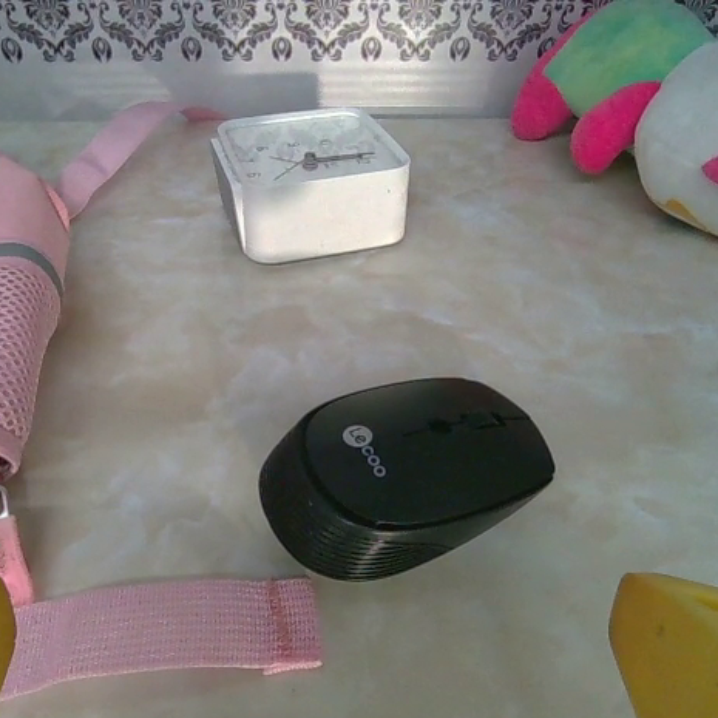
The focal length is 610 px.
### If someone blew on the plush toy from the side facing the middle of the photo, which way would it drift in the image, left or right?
Right.

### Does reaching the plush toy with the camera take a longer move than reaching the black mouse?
Yes.

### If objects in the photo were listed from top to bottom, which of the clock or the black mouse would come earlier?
The clock.

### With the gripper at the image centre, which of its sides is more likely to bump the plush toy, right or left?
Right.

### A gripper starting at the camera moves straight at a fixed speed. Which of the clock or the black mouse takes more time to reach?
The clock.

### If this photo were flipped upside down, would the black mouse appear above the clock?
Yes.

